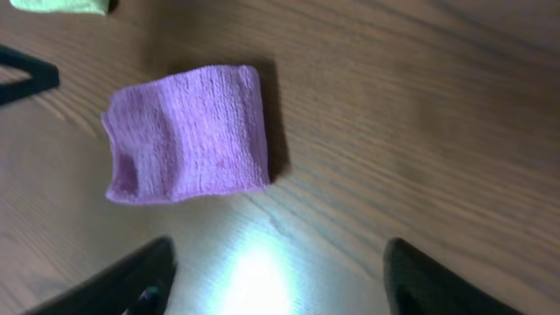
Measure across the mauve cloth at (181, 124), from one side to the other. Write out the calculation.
Actual size: about 10.5 cm
Edge pixels: (176, 74), (189, 197)
Size in the image = sqrt((189 - 176)^2 + (197 - 74)^2) = 124 px
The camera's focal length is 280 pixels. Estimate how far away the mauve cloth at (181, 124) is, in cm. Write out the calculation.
Depth = focal length * actual size / size in the image = 280 * 10.5 / 124 = 23.7 cm
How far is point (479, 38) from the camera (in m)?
0.211
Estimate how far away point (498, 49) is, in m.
0.207
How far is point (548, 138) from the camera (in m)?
0.195
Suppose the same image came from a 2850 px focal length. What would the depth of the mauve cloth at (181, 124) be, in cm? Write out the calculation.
Depth = focal length * actual size / size in the image = 2850 * 10.5 / 124 = 241.3 cm
